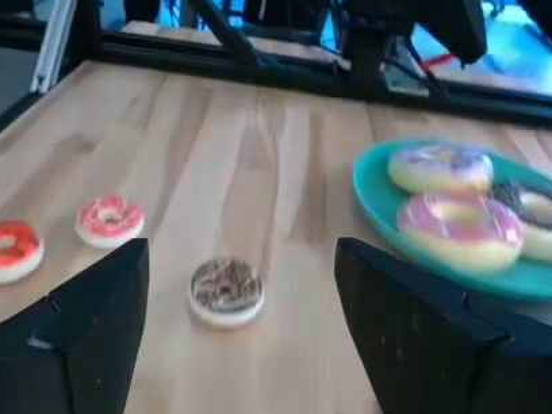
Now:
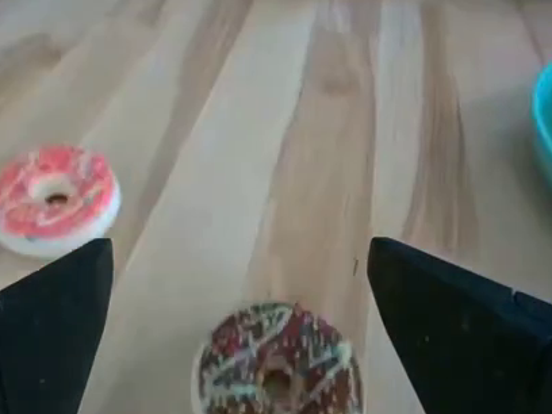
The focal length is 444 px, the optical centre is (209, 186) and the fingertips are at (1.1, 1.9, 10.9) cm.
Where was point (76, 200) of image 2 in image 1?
[122, 220]
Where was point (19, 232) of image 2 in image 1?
[96, 235]
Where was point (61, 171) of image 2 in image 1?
[113, 206]
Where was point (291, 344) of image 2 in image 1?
[231, 272]
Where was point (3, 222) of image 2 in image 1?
[88, 230]
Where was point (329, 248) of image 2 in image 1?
[251, 244]
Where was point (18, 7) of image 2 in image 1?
[59, 116]
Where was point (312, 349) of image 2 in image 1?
[240, 273]
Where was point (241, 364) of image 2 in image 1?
[209, 280]
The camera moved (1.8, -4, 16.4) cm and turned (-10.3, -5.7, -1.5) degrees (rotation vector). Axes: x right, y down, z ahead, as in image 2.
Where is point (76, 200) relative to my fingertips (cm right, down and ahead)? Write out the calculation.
Same point in image 1: (122, 220)
Lens distortion: small
Corrected for the turn = (122, 220) rotated by (10.3, 5.7, 1.5) degrees = (167, 138)
Disparity in x = 167 − 76 = 91 px
Pixels from centre = 167 − 209 = -42 px
Depth = (focal length × move right − pixels from centre × move ahead) / disparity = (444 × 1.8 − (-42) × 16.4) / 91 = (799.2 − (-688.8)) / 91 = 1488 / 91 = 16.4 cm
Right of the camera = (x − centre x) × depth / focal length = (76 − 209) × 16.4 / 444 = -4.9 cm
Down from the camera = (y − centre y) × depth / focal length = (200 − 186) × 16.4 / 444 = 0.5 cm
From the fingertips = (right, down, depth) − fingertips = (-4.9, 0.5, 16.4) − (1.1, 1.9, 10.9) = (-6.0, -1.4, 5.5) cm
Between the fingers? no
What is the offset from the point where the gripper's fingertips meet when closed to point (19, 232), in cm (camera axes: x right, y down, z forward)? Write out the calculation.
Same point in image 1: (96, 235)
Lens distortion: small
Corrected for the turn = (96, 235) rotated by (10.3, 5.7, 1.5) degrees = (142, 152)
Disparity in x = 142 − 19 = 123 px
Pixels from centre = 142 − 209 = -67 px
Depth = (focal length × move right − pixels from centre × move ahead) / disparity = (444 × 1.8 − (-67) × 16.4) / 123 = (799.2 − (-1098.8)) / 123 = 1898 / 123 = 15.4 cm
Right of the camera = (x − centre x) × depth / focal length = (19 − 209) × 15.4 / 444 = -6.6 cm
Down from the camera = (y − centre y) × depth / focal length = (232 − 186) × 15.4 / 444 = 1.6 cm
From the fingertips = (right, down, depth) − fingertips = (-6.6, 1.6, 15.4) − (1.1, 1.9, 10.9) = (-7.7, -0.3, 4.5) cm
Between the fingers? no
